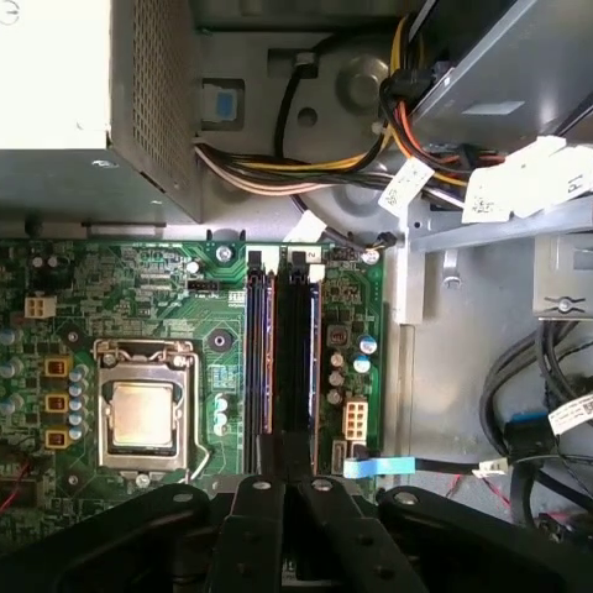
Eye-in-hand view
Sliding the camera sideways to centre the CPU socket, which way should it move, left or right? left
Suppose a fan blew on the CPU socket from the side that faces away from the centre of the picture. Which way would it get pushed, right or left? right
